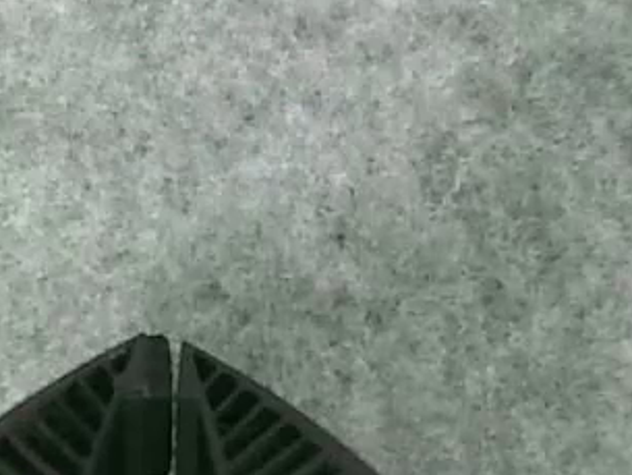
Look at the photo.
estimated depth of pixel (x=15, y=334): 14 centimetres
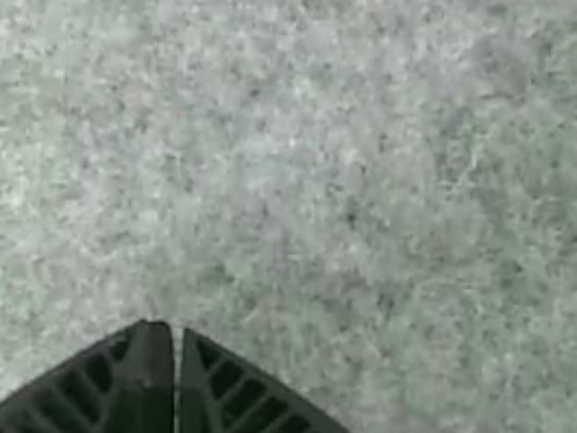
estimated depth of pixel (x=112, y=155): 14 centimetres
